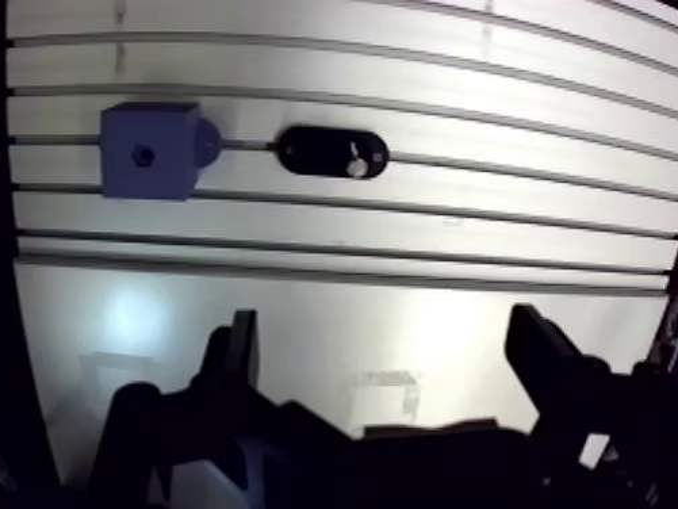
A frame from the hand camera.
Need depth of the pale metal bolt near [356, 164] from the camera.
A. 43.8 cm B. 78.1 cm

A

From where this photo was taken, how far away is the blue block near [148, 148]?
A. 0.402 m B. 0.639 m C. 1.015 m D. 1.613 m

A

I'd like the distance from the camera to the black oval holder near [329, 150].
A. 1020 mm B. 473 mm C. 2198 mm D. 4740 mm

B

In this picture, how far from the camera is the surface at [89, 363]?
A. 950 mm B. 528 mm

B

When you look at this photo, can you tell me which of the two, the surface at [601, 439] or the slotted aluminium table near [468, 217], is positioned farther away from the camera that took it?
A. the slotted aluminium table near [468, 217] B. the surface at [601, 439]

B

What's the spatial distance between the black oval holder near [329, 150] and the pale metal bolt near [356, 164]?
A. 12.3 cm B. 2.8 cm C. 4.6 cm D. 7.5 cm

C

